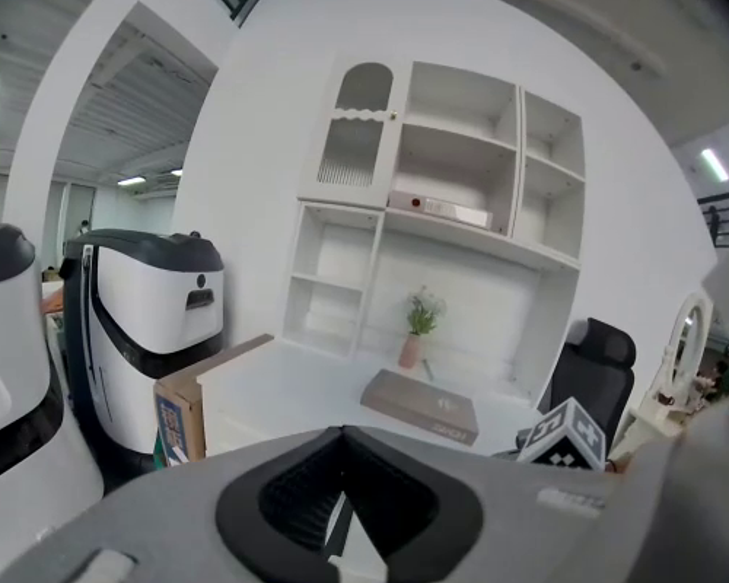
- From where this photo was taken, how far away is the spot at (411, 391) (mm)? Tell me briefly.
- Depth: 529 millimetres.
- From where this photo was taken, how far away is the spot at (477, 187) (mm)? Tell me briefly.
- Depth: 870 millimetres.
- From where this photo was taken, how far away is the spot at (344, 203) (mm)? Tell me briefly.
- Depth: 701 millimetres.
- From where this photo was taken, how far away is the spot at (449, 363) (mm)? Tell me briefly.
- Depth: 926 millimetres.
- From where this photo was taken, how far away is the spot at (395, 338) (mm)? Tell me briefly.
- Depth: 953 millimetres.
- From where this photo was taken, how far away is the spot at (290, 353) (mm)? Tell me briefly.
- Depth: 686 millimetres.
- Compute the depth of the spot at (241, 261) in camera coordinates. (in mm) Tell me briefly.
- Close to 1055 millimetres.
